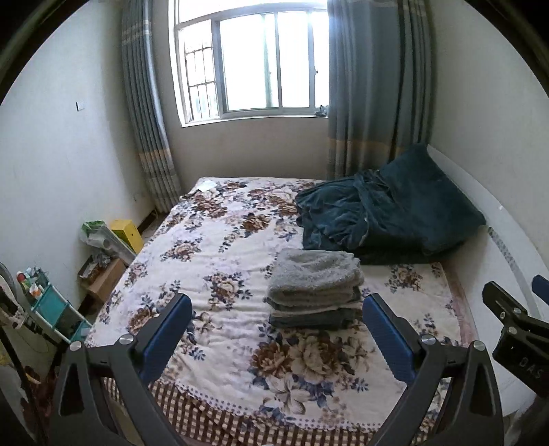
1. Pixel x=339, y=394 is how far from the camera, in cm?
About 51.8 centimetres.
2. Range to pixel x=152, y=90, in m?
Close to 1.365 metres.
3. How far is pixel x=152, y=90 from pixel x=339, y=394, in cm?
Around 245.5 centimetres, point to point.
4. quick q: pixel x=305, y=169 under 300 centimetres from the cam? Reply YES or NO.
YES
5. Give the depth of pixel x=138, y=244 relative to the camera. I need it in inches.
The camera is 65.9 inches from pixel x=138, y=244.
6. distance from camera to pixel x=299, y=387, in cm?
Somewhere near 55.3 centimetres.
